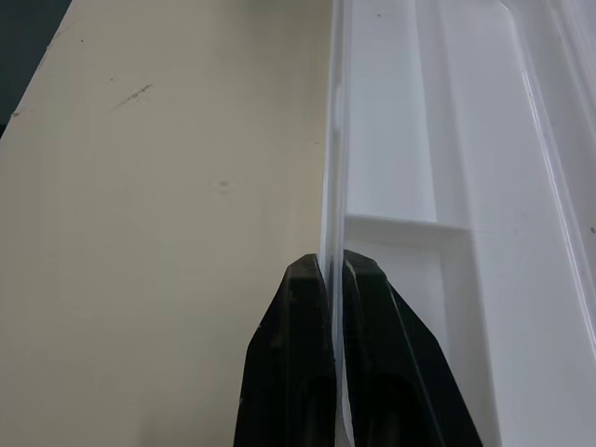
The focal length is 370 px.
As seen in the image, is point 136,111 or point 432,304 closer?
point 432,304

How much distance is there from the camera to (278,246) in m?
0.12

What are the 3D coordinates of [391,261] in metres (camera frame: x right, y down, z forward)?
(0.030, 0.011, 0.112)

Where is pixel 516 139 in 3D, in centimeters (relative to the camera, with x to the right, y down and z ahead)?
(8.5, -3.3, 13.8)

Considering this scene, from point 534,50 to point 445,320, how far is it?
122mm

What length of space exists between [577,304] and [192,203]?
0.13 metres

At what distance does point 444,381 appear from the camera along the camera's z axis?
60 millimetres

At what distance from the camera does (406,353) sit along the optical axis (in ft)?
0.20

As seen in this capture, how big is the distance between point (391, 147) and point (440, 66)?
0.160 ft

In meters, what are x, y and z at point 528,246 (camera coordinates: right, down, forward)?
(0.079, 0.007, 0.122)

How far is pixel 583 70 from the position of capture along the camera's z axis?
0.14m

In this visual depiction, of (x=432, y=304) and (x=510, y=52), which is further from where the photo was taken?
(x=510, y=52)

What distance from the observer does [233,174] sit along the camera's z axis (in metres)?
0.13

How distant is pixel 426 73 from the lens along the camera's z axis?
147mm

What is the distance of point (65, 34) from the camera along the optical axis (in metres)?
0.15

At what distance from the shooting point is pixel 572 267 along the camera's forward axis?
12.1cm

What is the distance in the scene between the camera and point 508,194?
0.13 meters

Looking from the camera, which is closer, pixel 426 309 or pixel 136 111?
pixel 426 309

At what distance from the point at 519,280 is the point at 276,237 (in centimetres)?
8.0
